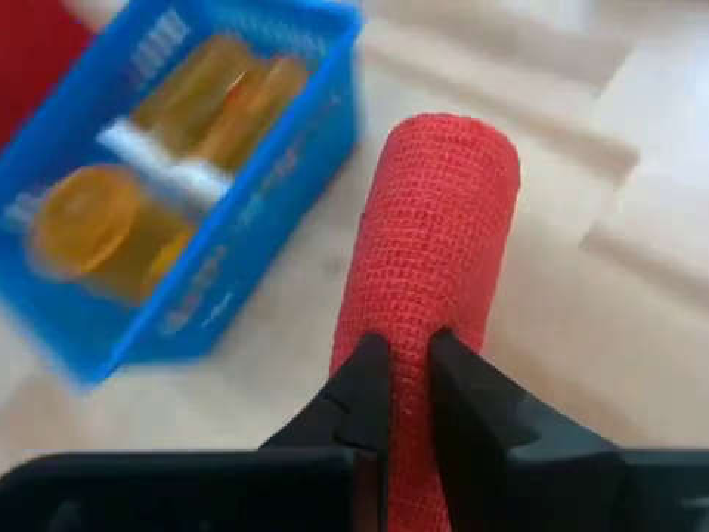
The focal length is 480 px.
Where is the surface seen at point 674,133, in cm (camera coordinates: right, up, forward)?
(12.0, 5.0, 17.6)

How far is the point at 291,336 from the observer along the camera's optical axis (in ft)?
0.619

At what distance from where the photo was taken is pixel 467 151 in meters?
0.117

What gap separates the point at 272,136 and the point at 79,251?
0.231 ft

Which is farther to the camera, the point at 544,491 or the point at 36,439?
the point at 36,439

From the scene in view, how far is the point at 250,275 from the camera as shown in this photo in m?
0.192

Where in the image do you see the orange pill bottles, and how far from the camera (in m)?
[114,222], 0.153 m

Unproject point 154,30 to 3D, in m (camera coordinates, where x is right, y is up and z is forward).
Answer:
(-0.088, 0.103, 0.212)

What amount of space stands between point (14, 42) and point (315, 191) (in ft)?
0.457

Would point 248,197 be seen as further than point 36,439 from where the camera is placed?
No

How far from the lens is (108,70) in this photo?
20.7cm

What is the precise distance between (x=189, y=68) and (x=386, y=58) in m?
0.088

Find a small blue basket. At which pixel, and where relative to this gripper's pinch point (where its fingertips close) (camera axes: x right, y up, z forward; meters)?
[262, 222], offset (-0.048, 0.036, 0.070)

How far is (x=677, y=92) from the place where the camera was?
18.1 centimetres

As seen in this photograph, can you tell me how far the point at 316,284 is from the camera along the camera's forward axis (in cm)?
19.4

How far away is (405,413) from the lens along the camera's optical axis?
95 millimetres

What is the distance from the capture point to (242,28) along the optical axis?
20.2cm
